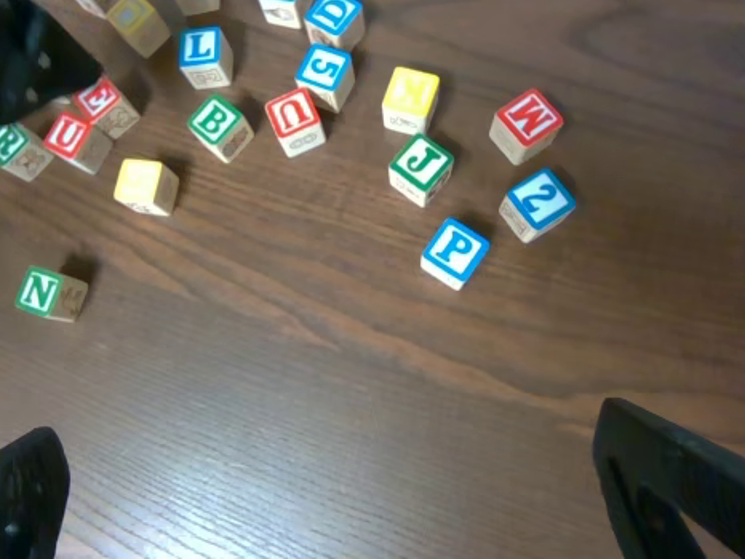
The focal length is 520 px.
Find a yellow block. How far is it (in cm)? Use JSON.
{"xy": [410, 98], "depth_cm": 33.3}
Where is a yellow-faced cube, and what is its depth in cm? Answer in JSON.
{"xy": [147, 182], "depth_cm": 35.3}
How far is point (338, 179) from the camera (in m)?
0.363
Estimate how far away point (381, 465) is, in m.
0.319
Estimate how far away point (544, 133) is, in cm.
31.3
